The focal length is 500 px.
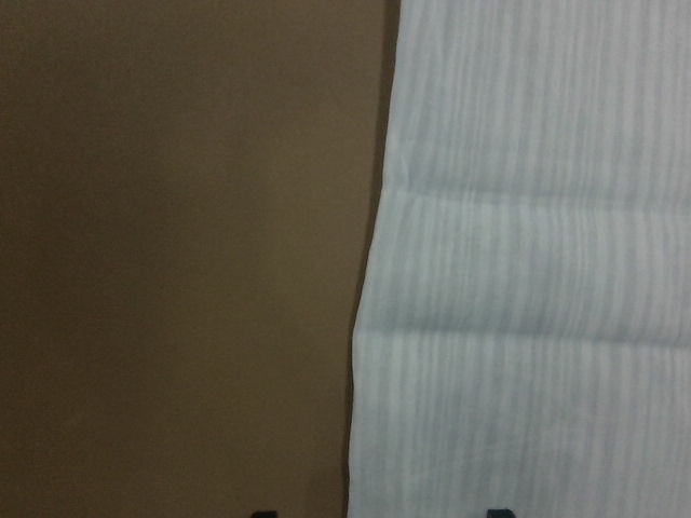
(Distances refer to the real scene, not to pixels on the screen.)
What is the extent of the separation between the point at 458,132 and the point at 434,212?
26 mm

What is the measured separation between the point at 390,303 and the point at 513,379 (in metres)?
0.043

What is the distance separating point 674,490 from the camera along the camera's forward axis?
0.472 feet

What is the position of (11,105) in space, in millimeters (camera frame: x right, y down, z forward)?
(-113, -53, 169)

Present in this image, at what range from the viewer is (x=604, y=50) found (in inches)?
6.09

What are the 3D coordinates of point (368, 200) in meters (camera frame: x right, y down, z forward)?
(0.007, -0.019, 0.157)

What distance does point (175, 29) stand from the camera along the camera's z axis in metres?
0.166

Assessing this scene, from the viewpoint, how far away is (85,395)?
16.0 centimetres

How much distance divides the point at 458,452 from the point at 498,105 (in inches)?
4.19

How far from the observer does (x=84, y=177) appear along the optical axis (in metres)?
0.165

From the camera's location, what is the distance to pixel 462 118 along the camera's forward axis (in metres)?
0.156

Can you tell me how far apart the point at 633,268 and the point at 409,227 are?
67 mm

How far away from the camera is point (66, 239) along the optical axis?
164 millimetres

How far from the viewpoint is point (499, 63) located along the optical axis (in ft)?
0.514

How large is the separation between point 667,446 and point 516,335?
0.053m

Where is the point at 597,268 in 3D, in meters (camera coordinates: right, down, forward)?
(0.075, 0.002, 0.149)

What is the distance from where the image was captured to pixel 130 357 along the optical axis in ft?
0.523
